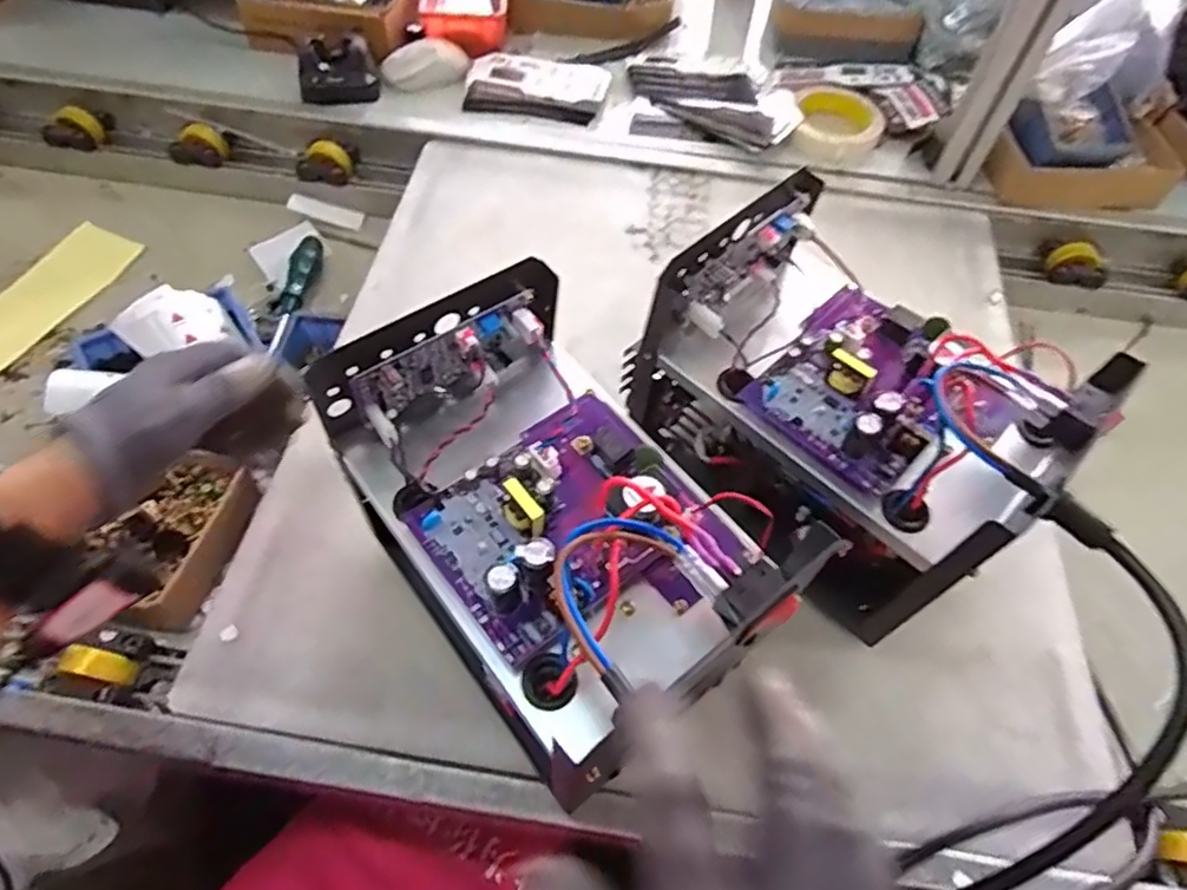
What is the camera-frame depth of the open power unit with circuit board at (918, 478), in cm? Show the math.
Opposite edges: (717, 224), (1024, 532)
True span across the view ≈ 29.1 cm
Span in the image = √((1024 − 717)² + (532 − 224)²) = 435 px
Focal length ≈ 690 px
Depth = focal length × true span ÷ span in the image = 690 × 29.1 ÷ 435 = 46.2 cm
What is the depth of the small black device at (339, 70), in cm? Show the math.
Opposite edges: (298, 71), (377, 71)
True span across the view ≈ 8.9 cm
Span in the image = 377 − 298 = 79 px
Depth = focal length × true span ÷ span in the image = 690 × 8.9 ÷ 79 = 77.7 cm
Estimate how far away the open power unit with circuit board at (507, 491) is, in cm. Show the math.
Opposite edges: (377, 327), (703, 694)
True span across the view ≈ 26.0 cm
Span in the image = √((703 − 377)² + (694 − 327)²) = 491 px
Depth = focal length × true span ÷ span in the image = 690 × 26.0 ÷ 491 = 36.5 cm
